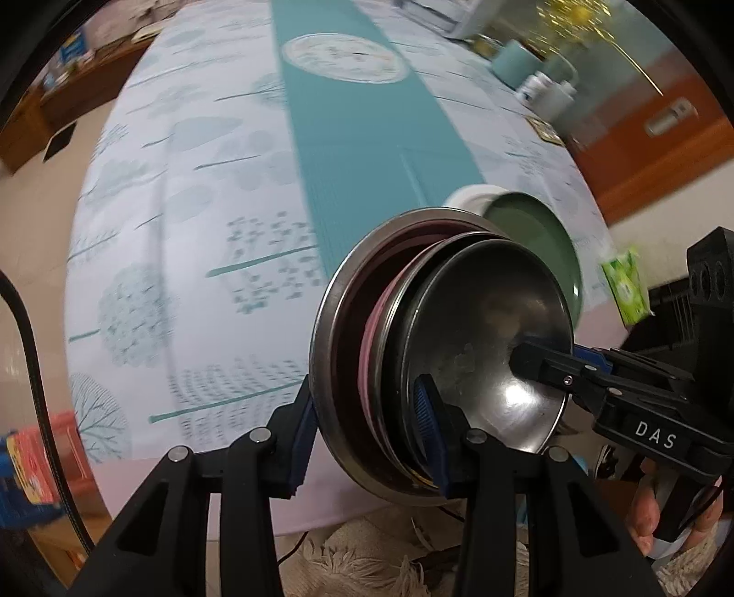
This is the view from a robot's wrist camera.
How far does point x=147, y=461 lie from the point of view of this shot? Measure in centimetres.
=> 15 cm
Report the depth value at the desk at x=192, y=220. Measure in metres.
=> 0.20 m
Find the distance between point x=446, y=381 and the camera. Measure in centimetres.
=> 13 cm
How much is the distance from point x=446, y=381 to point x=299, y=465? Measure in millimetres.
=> 81 mm
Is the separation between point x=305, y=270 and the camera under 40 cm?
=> yep
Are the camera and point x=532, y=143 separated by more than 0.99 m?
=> nope
